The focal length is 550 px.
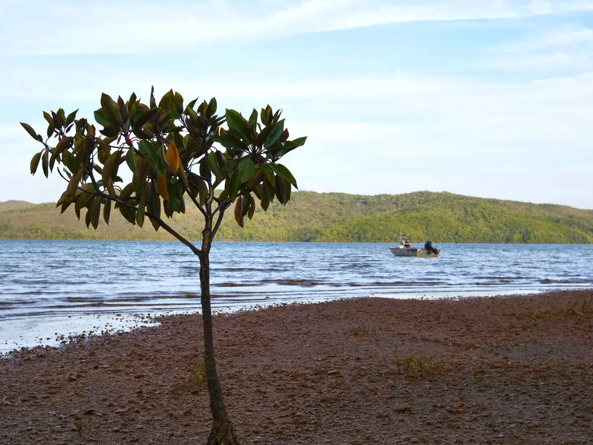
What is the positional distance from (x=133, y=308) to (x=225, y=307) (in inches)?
117

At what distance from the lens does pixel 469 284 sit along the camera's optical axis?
30706 mm

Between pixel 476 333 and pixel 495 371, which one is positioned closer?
pixel 495 371

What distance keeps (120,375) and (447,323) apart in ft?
25.8

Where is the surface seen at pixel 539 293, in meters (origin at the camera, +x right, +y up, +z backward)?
(10.57, -3.08, -24.56)

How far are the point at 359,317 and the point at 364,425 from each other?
8.55 metres

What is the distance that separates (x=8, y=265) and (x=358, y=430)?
4632 cm

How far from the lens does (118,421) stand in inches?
224

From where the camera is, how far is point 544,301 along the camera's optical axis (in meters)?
19.5

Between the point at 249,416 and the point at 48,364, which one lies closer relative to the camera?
the point at 249,416

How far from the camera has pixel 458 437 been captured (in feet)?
16.6

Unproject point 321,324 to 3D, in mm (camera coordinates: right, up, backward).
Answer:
(570, -2331, -12582)

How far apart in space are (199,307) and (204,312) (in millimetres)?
14150

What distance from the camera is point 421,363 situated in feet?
22.9

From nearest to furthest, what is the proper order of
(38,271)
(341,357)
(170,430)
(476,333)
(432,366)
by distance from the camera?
(170,430), (432,366), (341,357), (476,333), (38,271)

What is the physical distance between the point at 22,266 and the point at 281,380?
1648 inches

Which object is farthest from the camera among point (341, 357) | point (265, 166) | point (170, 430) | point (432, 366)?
point (341, 357)

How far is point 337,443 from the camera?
16.4 ft

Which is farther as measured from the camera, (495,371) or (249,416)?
(495,371)

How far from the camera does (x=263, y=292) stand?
24411mm

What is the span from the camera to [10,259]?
56099mm

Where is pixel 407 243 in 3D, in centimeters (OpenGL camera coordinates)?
(1357, -259, -6806)

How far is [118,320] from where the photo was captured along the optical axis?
47.9ft
